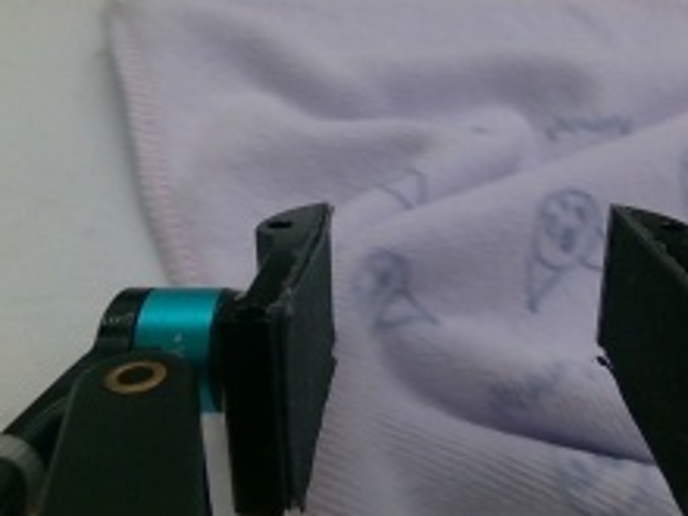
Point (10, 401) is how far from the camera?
5.1 inches
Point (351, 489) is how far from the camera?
4.1 inches
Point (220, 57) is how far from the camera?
7.2 inches
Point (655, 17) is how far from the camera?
9.0 inches
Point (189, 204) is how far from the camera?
6.1 inches
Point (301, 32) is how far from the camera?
7.5 inches
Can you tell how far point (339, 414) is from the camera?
4.5 inches
